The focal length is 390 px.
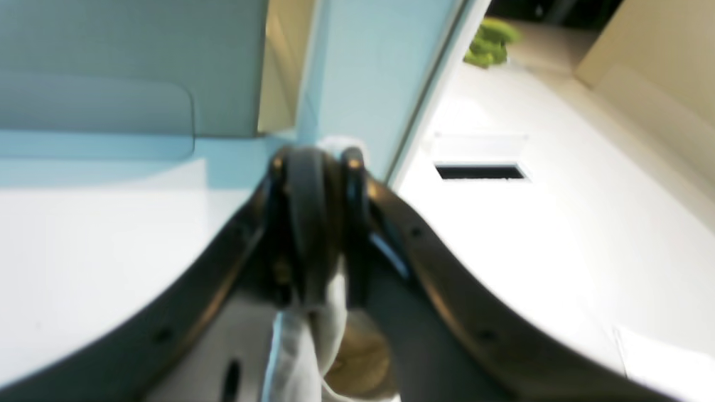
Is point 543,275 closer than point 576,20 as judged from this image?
Yes

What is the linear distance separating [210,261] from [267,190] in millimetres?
26

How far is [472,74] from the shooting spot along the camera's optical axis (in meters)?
1.087

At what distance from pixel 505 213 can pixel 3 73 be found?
0.767 m

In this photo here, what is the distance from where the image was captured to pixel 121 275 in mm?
429

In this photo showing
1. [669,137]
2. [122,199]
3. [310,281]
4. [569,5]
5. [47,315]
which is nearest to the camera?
[310,281]

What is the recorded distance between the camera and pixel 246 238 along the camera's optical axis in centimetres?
8.2

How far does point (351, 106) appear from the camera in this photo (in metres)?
0.437

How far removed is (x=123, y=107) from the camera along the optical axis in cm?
54.7

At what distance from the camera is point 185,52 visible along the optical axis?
516mm

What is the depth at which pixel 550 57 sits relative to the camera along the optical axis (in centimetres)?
137.5

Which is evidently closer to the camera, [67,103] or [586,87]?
[67,103]

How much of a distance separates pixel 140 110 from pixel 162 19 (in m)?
0.145

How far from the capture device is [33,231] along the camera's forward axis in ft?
1.423

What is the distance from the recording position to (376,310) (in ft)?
0.305

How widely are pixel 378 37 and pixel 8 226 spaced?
1.548ft

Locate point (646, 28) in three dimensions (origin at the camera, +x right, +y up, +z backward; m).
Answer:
(0.784, 0.472, -1.111)

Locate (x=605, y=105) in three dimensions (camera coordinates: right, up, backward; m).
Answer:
(0.723, 0.280, -1.190)

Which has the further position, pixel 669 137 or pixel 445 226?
pixel 669 137

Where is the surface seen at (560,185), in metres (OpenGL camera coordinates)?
(0.402, 0.032, -0.807)

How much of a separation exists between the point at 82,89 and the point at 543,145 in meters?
0.886

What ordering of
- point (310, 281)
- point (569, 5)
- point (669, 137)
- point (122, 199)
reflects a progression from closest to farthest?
1. point (310, 281)
2. point (122, 199)
3. point (669, 137)
4. point (569, 5)

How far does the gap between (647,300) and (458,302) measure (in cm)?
72.9
